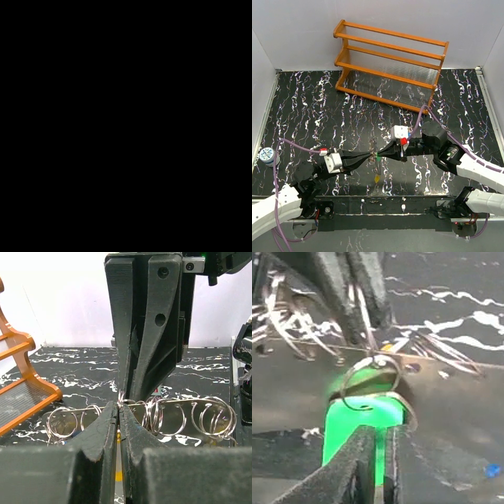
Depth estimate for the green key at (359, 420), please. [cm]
14.2 centimeters, roughly.

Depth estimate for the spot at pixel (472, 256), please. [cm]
46.1 centimeters, roughly.

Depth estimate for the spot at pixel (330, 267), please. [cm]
13.5 centimeters, roughly.

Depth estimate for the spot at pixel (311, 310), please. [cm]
15.3 centimeters, roughly.

